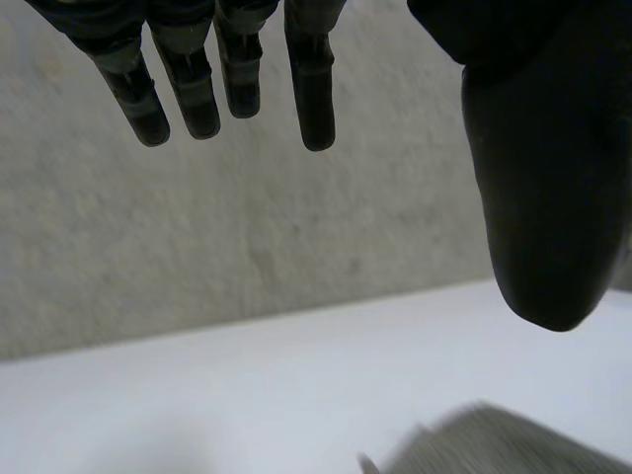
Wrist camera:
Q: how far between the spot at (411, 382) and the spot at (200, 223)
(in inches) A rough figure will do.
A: approx. 16 inches
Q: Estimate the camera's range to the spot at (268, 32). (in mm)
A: approx. 648 millimeters
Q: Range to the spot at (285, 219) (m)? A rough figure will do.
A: approx. 0.68 meters
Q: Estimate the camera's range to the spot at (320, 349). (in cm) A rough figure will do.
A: approx. 52 centimeters
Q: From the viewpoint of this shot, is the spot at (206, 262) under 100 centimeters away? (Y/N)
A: Y
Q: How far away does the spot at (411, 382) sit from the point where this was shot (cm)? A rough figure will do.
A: approx. 41 centimeters
